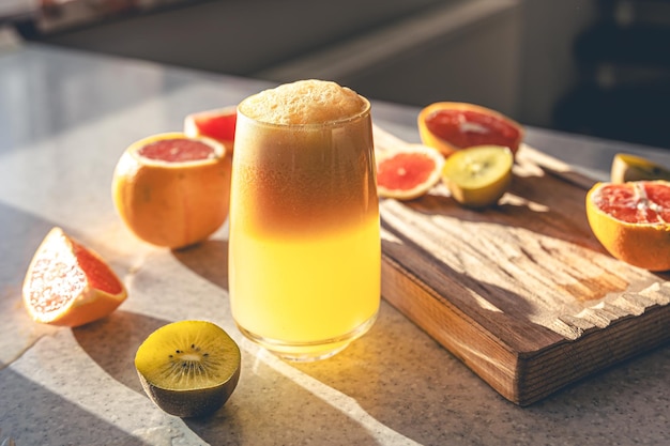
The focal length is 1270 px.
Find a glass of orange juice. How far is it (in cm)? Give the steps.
Position in the image: (305, 220)
Endpoints: (303, 359), (305, 81)
Size in the image = sqrt((305 - 303)^2 + (359 - 81)^2) = 278 px
Physical size ≈ 12.8 cm
Depth = focal length * physical size / size in the image = 1270 * 12.8 / 278 = 58.5 cm
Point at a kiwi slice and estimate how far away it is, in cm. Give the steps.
Position in the image: (188, 368)
Endpoints: (135, 367), (239, 368)
Size in the image = sqrt((239 - 135)^2 + (368 - 367)^2) = 104 px
Physical size ≈ 4.7 cm
Depth = focal length * physical size / size in the image = 1270 * 4.7 / 104 = 57.4 cm
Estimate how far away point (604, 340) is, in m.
0.591
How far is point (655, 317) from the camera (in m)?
0.607
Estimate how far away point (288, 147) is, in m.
0.569
